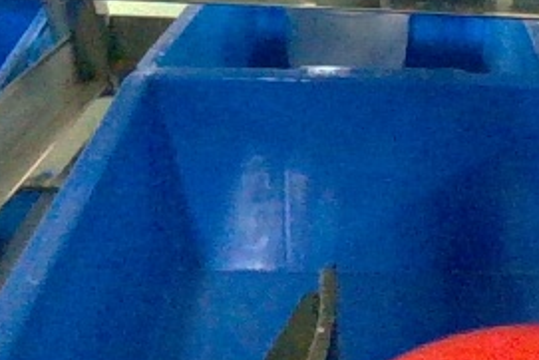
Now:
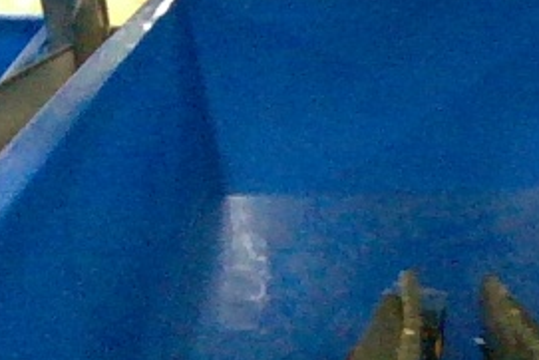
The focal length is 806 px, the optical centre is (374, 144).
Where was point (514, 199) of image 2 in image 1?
[499, 286]
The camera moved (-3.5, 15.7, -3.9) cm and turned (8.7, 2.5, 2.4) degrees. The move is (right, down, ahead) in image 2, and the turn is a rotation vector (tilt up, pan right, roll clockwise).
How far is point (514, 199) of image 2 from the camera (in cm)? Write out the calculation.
In image 1: (499, 286)
Lens distortion: small
With the camera's turn undone = (499, 286) rotated by (-8.7, -2.5, -2.4) degrees = (476, 410)
Parallax in y = 410 − 199 = 211 px
Pixels from centre = 410 − 144 = 266 px
Depth = (focal length × move down − pixels from centre × move ahead) ÷ parallax = (806 × 15.7 − 266 × (-3.9)) ÷ 211 = (12654.2 − (-1037.4)) ÷ 211 = 13691.6 ÷ 211 = 64.9 cm
